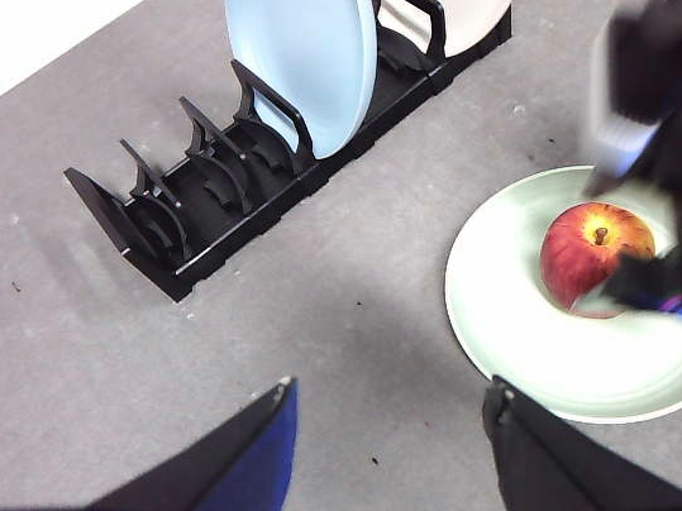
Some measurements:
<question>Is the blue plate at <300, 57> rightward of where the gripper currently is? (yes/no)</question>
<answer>no</answer>
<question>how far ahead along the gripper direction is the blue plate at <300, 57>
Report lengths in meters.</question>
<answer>Roughly 0.427 meters ahead of the tips.</answer>
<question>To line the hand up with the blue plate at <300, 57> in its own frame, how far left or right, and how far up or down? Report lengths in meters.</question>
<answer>The gripper should go 0.081 meters to the left and 0.078 meters up.</answer>
